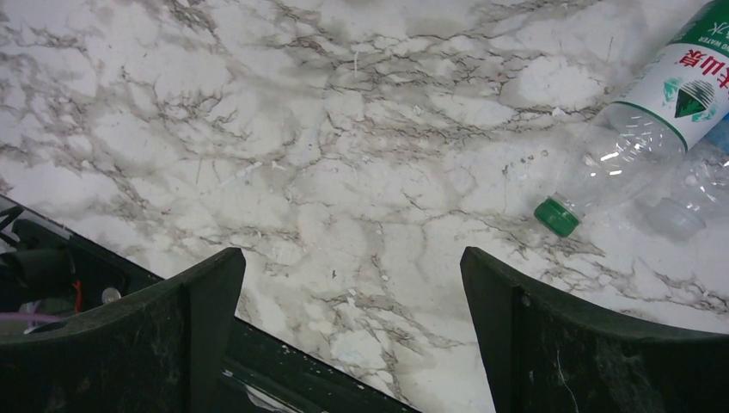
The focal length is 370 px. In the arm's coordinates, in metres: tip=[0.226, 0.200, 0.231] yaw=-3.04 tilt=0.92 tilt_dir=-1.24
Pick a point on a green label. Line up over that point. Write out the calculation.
Green label: pixel (705, 32)
Going straight down, the gripper lands at: (423, 229)
Gap right in the image: about 0.198 m
Gap up in the image: about 0.137 m
Image right, in the arm's axes = (cos(yaw), sin(yaw)) = (cos(-3.04), sin(-3.04)) = (-0.995, -0.101)
Image up, in the arm's axes = (-sin(yaw), cos(yaw)) = (0.101, -0.995)
Move = gap right * image right + gap up * image up = 0.198 * (-0.995, -0.101) + 0.137 * (0.101, -0.995) = (-0.183, -0.156) m
Target = tip + move = (0.226, 0.200) + (-0.183, -0.156) = (0.043, 0.044) m
Distance to move = sqrt((-0.183)^2 + (-0.156)^2) = 0.240 m
Lined up before moving (within 0.02 m)? 0.240 >= 0.02, so no
